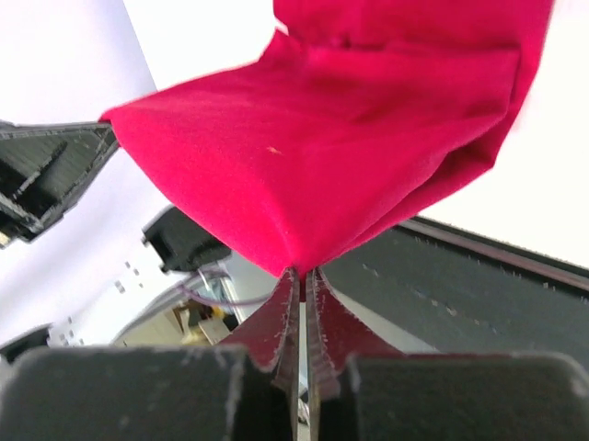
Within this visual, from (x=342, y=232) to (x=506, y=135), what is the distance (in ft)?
0.468

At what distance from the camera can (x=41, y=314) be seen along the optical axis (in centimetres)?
75.1

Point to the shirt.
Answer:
[331, 138]

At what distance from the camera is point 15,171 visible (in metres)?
0.264

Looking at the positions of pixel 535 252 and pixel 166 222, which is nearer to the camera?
pixel 535 252

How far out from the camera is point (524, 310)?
0.938 ft

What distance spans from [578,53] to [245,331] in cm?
20.3

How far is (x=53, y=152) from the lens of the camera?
26.4 centimetres

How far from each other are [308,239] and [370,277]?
11.82 inches

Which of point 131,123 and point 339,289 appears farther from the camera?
point 339,289

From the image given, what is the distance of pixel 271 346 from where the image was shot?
0.242 feet

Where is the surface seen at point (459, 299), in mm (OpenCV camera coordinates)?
(142, 68, 335)

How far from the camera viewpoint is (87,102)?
2.161ft

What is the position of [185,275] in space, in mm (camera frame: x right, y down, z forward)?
(-134, 67, 498)

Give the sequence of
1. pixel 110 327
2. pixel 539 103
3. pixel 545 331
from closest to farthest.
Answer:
pixel 539 103 → pixel 545 331 → pixel 110 327

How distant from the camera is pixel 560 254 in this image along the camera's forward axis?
0.789 feet

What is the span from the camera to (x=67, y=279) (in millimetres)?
757

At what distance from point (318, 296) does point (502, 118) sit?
0.170 metres
